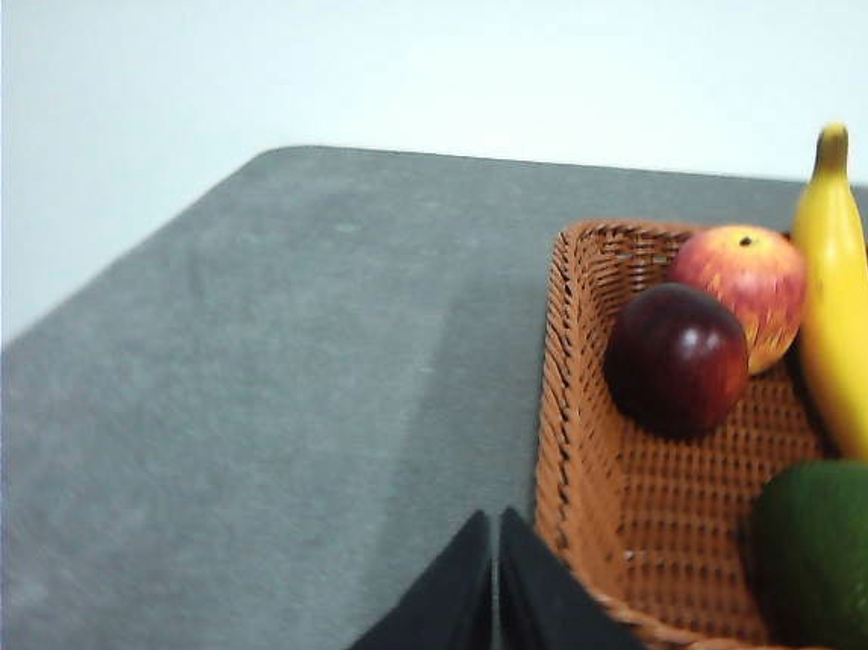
To pass between the dark red-purple fruit at (679, 359) and the banana at (859, 347) without going around either, which side of the banana at (859, 347) should the fingers skim past, right or left?

left

If we cropped this photo down to only its left half, would the part of the brown wicker basket at (583, 455) still be in it?

no

To drag the dark olive-green avocado at (856, 556) away from the centre of the photo, which way should it be pulled, left or right?

right

If a ripple spread out evenly in all directions from the camera, which object would it pass first, the red-orange apple at (743, 284) or the dark olive-green avocado at (856, 556)?

the dark olive-green avocado

To spot the banana at (859, 347) near the end of an edge-to-edge sweep of the photo, should the sweep begin at the right or left edge?

left

Which way does the dark red-purple fruit at (679, 359) travel if it's shoved outward, away from the photo's middle, left or right?

right

